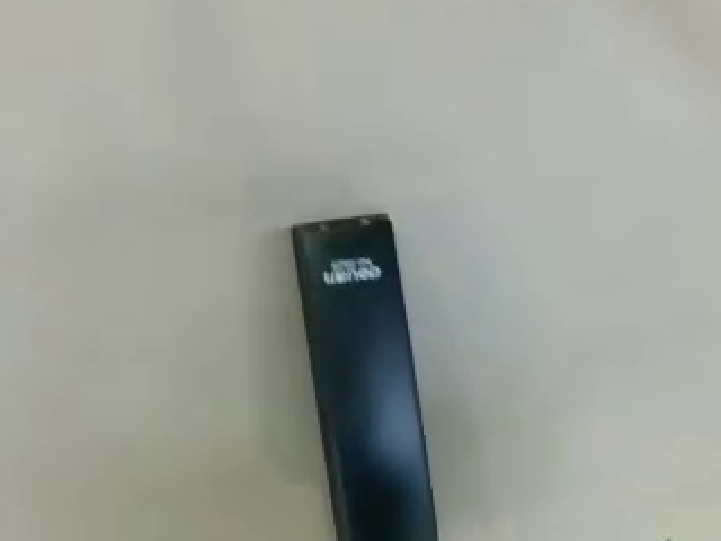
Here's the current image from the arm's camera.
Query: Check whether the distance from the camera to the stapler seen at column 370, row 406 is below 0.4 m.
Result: Yes.
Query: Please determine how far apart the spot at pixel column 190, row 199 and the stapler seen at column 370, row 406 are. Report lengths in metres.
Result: Around 0.094 m.
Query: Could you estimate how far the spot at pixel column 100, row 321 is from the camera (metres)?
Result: Around 0.266 m.
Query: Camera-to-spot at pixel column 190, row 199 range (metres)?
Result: Around 0.267 m.
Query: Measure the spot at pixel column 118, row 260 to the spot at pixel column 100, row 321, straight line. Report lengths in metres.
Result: Around 0.022 m.
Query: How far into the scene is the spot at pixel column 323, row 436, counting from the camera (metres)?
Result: Around 0.253 m.
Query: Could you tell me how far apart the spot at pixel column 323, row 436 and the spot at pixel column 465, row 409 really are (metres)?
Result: Around 0.055 m.
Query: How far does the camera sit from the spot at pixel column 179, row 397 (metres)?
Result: Around 0.270 m.
